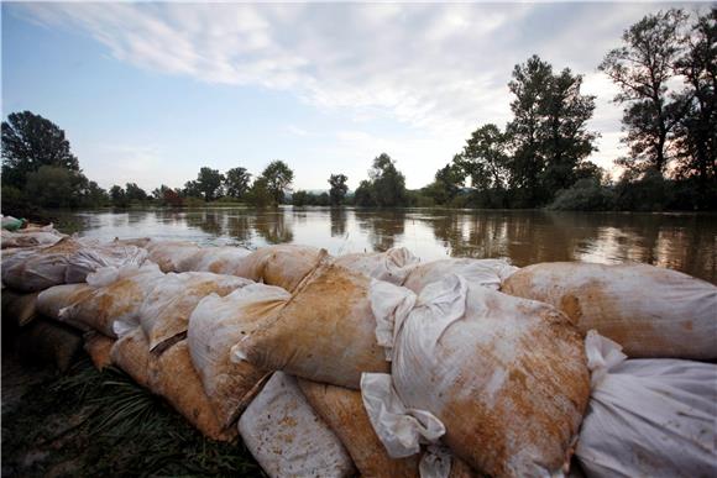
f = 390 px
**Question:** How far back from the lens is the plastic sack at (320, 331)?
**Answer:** around 1011 mm

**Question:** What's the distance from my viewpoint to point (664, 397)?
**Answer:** around 847 mm

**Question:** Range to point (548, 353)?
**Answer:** around 905 mm

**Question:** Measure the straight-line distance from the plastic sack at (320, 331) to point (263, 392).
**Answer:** around 249 mm

